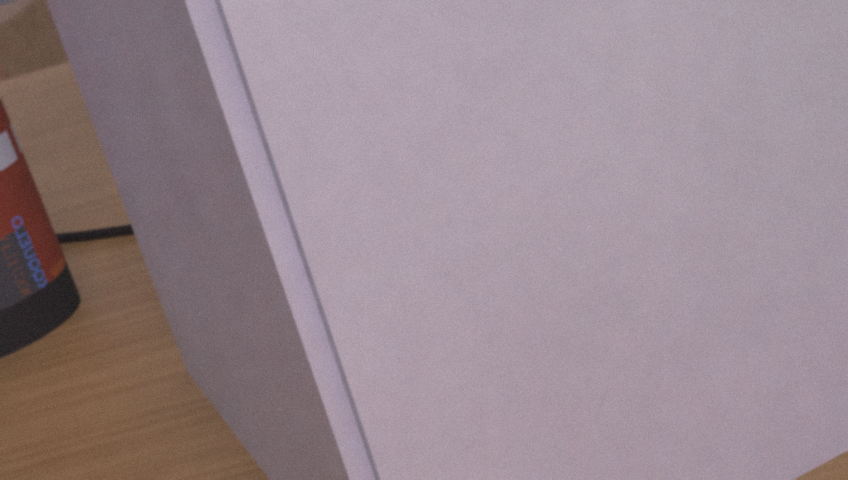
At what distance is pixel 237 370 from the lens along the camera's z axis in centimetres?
28.8

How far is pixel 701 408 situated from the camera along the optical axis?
23.9cm

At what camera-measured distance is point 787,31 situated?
9.01 inches

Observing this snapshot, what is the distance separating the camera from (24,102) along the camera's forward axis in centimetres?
90.0

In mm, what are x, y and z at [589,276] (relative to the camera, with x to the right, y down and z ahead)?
(28, 6, 224)

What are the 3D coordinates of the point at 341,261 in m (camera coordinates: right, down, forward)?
(-0.013, 0.003, 0.205)

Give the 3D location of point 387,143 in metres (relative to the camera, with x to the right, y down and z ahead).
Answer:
(-0.006, -0.015, 0.204)

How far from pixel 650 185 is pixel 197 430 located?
165mm

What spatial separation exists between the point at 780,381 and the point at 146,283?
27.6cm

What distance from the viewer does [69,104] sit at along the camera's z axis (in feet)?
2.769

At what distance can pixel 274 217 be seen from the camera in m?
0.203

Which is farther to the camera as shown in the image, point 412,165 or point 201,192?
point 201,192

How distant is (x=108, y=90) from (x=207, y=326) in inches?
2.30

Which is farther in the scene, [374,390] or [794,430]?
[794,430]

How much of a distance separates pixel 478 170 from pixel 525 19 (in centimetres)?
2.5

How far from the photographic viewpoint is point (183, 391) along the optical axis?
37.1cm

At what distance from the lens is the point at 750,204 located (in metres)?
0.234

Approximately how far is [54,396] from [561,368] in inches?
8.49

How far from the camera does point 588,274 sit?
0.224 metres

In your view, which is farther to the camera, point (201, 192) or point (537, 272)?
point (201, 192)

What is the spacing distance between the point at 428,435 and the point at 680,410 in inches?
1.93
